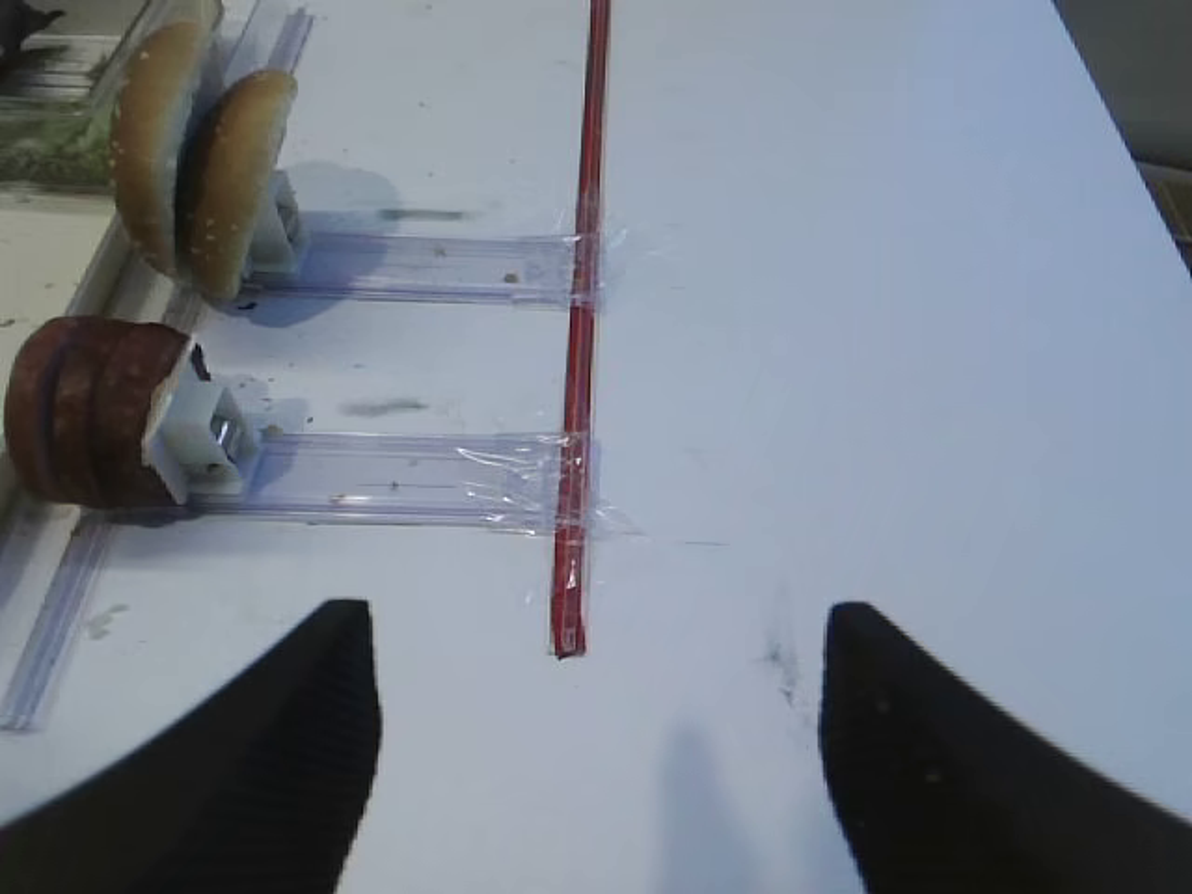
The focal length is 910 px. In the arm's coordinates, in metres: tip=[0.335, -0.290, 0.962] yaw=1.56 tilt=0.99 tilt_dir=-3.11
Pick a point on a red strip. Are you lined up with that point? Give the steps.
Red strip: pixel (580, 356)
Spot straight below the gripper: (628, 881)
Gap right in the image ≈ -0.017 m
Gap up in the image ≈ 0.193 m
Image right, in the arm's axes = (cos(yaw), sin(yaw)) = (cos(1.56), sin(1.56)) = (0.011, 1.000)
Image up, in the arm's axes = (-sin(yaw), cos(yaw)) = (-1.000, 0.011)
Move = gap right · image right + gap up · image up = -0.017 · (0.011, 1.000) + 0.193 · (-1.000, 0.011) = (-0.193, -0.015) m
Target = tip + move = (0.335, -0.290) + (-0.193, -0.015) = (0.142, -0.305) m
Length of the move = √((-0.193)² + (-0.015)²) = 0.194 m
Lined up (within 0.02 m)? 0.194 ≥ 0.02, so no
